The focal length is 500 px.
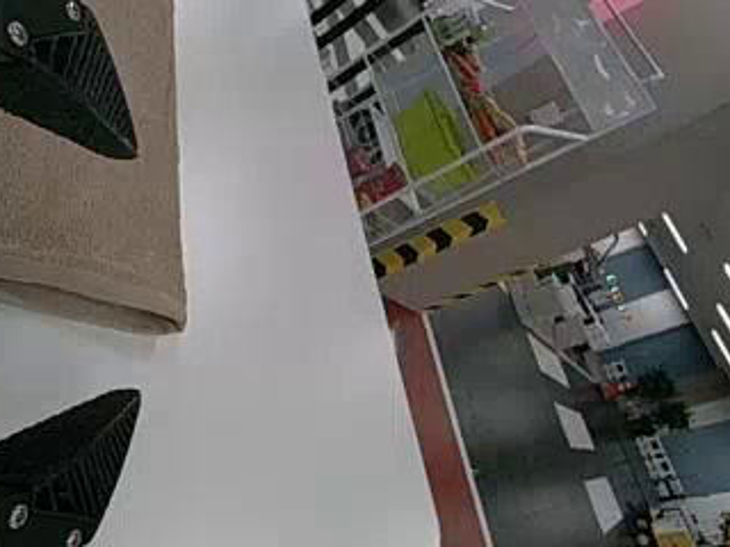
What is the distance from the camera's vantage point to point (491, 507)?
3.208 meters

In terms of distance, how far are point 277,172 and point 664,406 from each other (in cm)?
1142.6

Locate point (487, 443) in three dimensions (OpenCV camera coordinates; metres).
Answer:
(0.864, 1.219, 3.613)

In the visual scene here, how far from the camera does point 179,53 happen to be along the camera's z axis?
513 millimetres

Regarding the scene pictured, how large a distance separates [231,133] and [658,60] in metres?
2.269

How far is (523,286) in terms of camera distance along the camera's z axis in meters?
7.079

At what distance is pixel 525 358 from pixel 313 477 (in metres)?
5.962

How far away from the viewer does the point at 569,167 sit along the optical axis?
2.256m

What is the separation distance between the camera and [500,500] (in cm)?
337.4

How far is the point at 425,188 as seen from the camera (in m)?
1.878

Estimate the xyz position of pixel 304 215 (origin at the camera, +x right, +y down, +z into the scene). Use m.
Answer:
(-0.077, -0.073, 0.617)

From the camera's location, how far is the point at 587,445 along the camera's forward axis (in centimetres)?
691.0

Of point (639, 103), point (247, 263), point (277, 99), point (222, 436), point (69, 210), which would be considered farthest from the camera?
point (639, 103)

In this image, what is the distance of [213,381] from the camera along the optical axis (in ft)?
1.218

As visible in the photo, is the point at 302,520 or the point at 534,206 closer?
the point at 302,520

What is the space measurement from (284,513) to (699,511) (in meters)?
11.942

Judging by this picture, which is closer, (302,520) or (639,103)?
(302,520)

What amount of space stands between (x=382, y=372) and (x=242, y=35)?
499mm

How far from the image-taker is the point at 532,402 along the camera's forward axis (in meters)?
5.353

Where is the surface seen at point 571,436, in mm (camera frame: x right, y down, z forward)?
(2547, 2029, 6322)

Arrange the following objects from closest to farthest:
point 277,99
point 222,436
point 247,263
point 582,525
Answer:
point 222,436, point 247,263, point 277,99, point 582,525

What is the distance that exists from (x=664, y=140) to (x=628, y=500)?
748.7cm

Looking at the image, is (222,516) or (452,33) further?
(452,33)
